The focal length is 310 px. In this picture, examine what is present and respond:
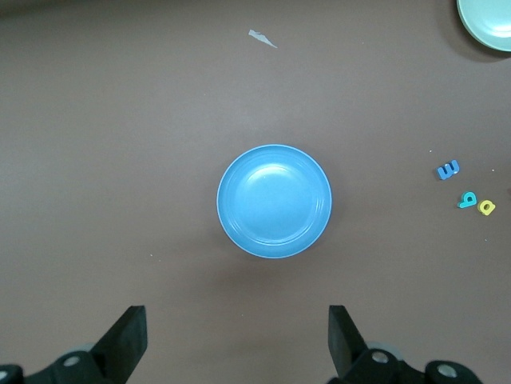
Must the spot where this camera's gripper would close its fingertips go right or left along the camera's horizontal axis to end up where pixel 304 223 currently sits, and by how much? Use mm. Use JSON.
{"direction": "right", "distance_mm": 94}

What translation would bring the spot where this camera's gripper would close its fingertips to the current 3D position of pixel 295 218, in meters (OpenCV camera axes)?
(0.078, -0.021, 0.389)

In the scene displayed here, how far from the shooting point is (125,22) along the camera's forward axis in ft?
1.71

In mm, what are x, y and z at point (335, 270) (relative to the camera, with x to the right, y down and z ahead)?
(144, 138, 571)

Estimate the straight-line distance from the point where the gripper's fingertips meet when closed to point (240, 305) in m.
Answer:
0.44

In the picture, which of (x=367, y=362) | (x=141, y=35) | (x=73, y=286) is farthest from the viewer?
(x=73, y=286)

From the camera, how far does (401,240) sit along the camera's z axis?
0.57 meters

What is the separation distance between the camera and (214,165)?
21.61 inches

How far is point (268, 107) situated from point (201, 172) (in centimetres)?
16.4

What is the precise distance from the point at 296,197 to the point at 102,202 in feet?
1.15

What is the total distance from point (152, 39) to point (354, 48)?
0.35 m

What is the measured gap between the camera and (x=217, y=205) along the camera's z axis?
531 mm

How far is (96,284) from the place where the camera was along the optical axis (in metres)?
0.57

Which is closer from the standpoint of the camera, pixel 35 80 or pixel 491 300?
pixel 35 80

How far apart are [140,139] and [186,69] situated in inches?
5.71

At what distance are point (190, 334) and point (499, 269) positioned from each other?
1.941 feet

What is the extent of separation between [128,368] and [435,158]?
0.58 meters

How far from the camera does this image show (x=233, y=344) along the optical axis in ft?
1.92

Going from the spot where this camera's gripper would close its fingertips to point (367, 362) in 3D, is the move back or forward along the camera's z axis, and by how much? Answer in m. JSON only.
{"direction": "back", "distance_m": 0.062}

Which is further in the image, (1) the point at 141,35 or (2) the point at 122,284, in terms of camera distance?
(2) the point at 122,284

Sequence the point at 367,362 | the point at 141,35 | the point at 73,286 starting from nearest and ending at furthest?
1. the point at 367,362
2. the point at 141,35
3. the point at 73,286

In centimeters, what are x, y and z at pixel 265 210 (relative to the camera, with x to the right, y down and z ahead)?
(1.5, 2.6, 55.3)

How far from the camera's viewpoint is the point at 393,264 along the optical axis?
1.875 ft

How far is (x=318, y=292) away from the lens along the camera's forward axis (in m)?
0.57

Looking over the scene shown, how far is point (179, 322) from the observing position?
57.8 centimetres

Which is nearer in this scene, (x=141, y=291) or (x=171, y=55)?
(x=171, y=55)

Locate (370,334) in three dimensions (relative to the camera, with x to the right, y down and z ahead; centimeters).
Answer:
(21.5, 26.5, 58.5)
